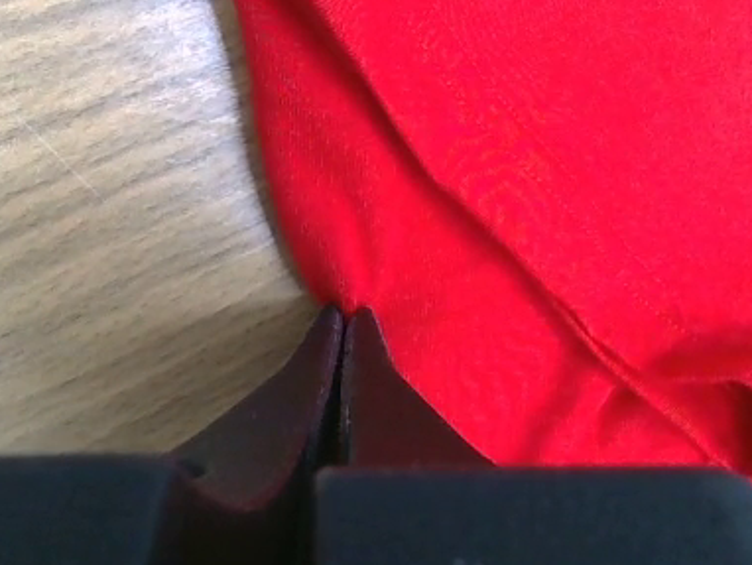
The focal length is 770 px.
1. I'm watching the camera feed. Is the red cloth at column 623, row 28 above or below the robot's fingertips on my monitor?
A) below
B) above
B
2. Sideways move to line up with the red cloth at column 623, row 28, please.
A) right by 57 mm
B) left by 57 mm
A
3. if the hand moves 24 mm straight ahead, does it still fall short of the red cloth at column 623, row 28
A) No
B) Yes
B
